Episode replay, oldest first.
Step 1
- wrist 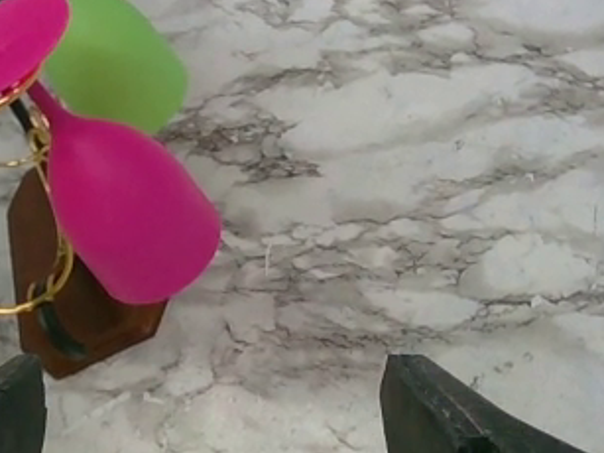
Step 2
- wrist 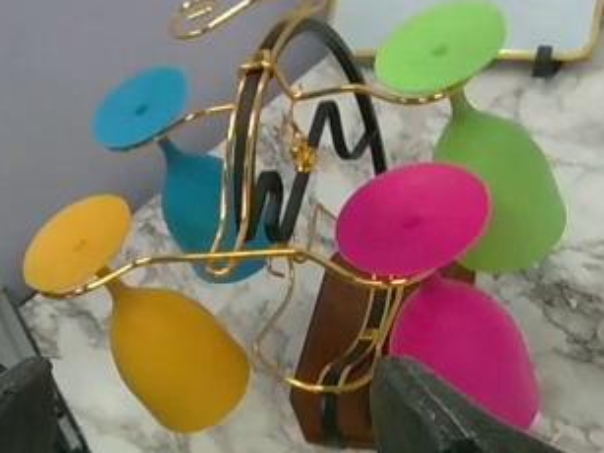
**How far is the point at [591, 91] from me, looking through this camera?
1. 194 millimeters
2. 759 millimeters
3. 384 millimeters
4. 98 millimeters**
2. 759 millimeters

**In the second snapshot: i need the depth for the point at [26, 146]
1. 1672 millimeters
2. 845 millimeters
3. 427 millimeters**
2. 845 millimeters

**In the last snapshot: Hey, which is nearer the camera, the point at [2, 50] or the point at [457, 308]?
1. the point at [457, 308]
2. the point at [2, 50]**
1. the point at [457, 308]

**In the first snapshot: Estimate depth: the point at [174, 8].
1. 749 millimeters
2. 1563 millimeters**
1. 749 millimeters

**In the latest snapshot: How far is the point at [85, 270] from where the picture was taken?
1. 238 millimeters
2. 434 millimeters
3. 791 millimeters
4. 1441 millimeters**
2. 434 millimeters

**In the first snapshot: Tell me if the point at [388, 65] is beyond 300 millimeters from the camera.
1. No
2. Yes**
2. Yes

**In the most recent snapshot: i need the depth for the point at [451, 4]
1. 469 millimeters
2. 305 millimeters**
1. 469 millimeters

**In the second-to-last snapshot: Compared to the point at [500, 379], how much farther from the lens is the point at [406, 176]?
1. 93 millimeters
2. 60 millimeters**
1. 93 millimeters

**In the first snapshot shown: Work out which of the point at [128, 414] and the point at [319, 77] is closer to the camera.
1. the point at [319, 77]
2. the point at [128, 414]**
2. the point at [128, 414]

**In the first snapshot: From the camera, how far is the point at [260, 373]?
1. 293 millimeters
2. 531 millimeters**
2. 531 millimeters

